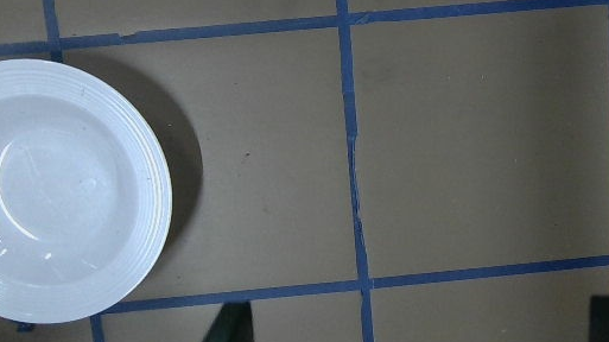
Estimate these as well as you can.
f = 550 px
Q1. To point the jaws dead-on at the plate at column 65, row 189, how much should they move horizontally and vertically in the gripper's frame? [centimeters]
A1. It's 28.2 centimeters left and 4.4 centimeters down.

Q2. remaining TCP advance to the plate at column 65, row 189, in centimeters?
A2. That'd be 31.3 centimeters.

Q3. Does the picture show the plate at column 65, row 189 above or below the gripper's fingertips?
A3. In the picture, the plate at column 65, row 189 is above the gripper's fingertips.

